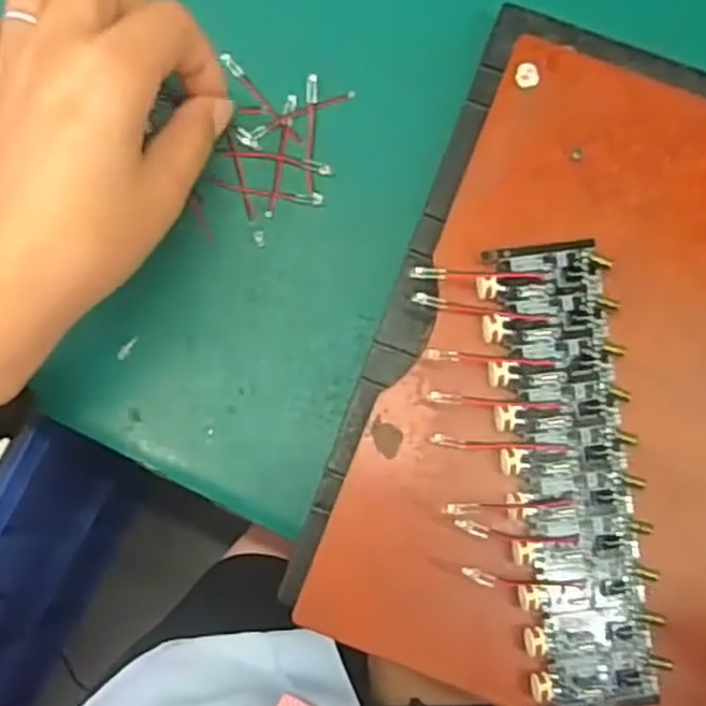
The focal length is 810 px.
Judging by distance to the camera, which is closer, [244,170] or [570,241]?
[570,241]

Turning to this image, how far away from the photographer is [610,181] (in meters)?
0.314

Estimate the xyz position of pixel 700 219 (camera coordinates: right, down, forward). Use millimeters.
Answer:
(123, -46, 313)

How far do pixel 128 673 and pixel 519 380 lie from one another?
30.0 centimetres

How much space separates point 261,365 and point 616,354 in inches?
5.31

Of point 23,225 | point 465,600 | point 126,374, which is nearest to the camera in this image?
point 23,225

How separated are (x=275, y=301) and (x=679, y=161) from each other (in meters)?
0.157

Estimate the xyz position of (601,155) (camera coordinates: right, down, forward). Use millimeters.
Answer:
(89, -70, 316)

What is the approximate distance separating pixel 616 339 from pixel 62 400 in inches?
8.42

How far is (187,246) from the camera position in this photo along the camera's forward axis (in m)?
0.337

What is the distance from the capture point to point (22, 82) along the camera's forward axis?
27.0 centimetres

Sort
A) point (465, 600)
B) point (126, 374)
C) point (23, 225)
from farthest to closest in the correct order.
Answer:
point (126, 374) > point (465, 600) > point (23, 225)

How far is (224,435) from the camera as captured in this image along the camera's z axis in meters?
0.327

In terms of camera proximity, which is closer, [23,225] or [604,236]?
[23,225]

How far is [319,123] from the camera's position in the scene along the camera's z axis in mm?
348

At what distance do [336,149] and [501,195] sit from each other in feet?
0.247

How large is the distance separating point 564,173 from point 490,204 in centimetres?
2.9

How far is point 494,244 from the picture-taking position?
0.995 ft

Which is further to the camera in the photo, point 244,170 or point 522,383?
point 244,170

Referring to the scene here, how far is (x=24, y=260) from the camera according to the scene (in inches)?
10.06

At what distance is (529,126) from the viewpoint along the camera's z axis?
0.317m

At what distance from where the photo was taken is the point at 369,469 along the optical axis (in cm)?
29.4

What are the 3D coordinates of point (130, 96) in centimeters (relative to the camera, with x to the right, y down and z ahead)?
(-7.3, -8.2, 27.1)
